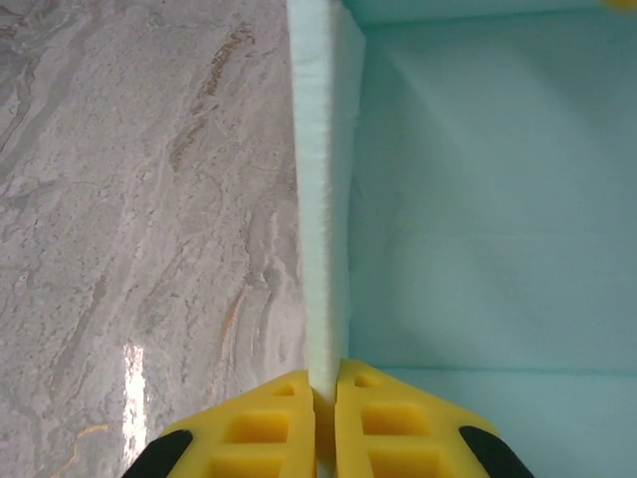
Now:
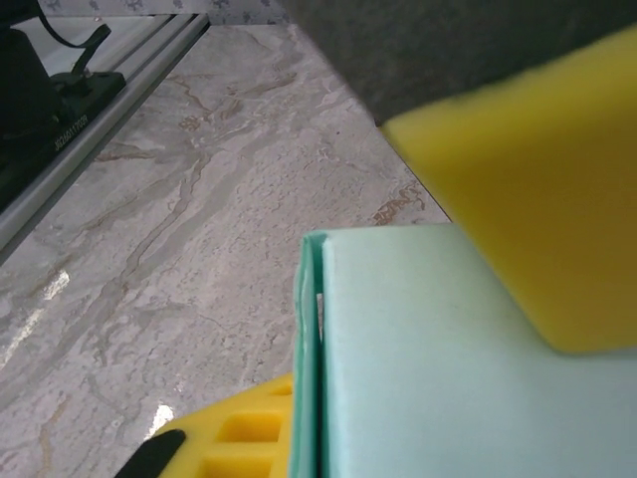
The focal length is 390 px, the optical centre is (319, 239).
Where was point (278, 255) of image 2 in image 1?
[131, 117]
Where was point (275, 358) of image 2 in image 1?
[148, 188]
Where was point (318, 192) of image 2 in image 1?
[155, 57]
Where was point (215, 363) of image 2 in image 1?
[97, 210]
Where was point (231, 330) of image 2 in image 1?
[104, 182]
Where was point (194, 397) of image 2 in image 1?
[86, 237]
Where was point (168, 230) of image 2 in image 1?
[18, 130]
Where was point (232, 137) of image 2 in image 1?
[56, 34]
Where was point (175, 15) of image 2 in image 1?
out of view
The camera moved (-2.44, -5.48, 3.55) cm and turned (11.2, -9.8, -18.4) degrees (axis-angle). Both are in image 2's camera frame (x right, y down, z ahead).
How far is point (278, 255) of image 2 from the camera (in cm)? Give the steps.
Same point in image 1: (131, 117)
Lens distortion: small
Corrected for the turn = (131, 117) rotated by (-11.2, 9.8, 18.4) degrees = (245, 163)
Parallax in y = 163 - 255 = -92 px
Pixels from centre = 163 - 239 = -76 px
Depth = (focal length · move down - pixels from centre · move ahead) / parallax = (390 · (-5.48) - (-76) · 3.55) / (-92) = (-2137.2 - (-269.8)) / (-92) = -1867.4 / (-92) = 20.3 cm
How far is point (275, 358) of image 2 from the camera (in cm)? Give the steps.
Same point in image 1: (148, 188)
Lens distortion: small
Corrected for the turn = (148, 188) rotated by (-11.2, 9.8, 18.4) degrees = (235, 227)
Parallax in y = 227 - 358 = -131 px
Pixels from centre = 227 - 239 = -12 px
Depth = (focal length · move down - pixels from centre · move ahead) / parallax = (390 · (-5.48) - (-12) · 3.55) / (-131) = (-2137.2 - (-42.6)) / (-131) = -2094.6 / (-131) = 16.0 cm
